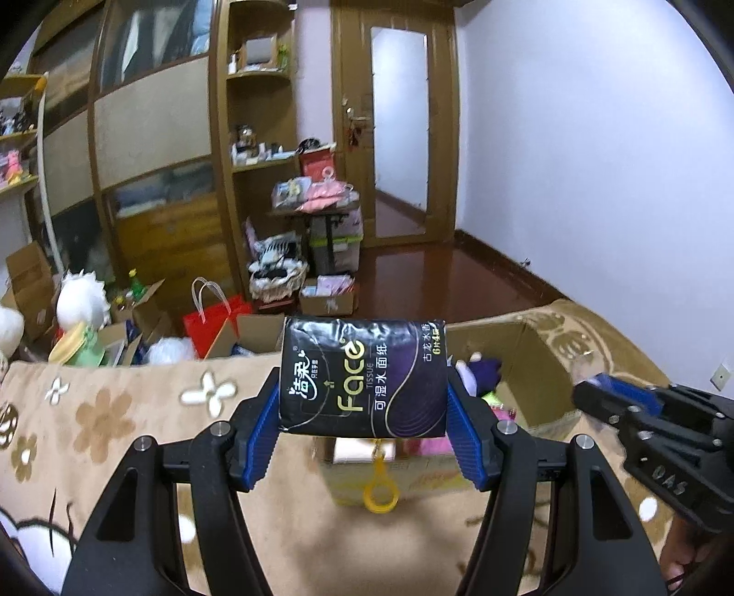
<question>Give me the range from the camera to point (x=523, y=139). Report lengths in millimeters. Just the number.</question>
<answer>1237</answer>
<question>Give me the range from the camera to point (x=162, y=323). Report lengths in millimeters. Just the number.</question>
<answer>997</answer>
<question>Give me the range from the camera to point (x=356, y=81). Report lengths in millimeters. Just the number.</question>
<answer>1417</answer>
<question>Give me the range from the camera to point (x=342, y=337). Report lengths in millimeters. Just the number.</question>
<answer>103</answer>
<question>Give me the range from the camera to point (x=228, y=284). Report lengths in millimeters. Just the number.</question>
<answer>1294</answer>
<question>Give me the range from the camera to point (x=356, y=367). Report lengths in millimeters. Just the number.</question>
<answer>99</answer>
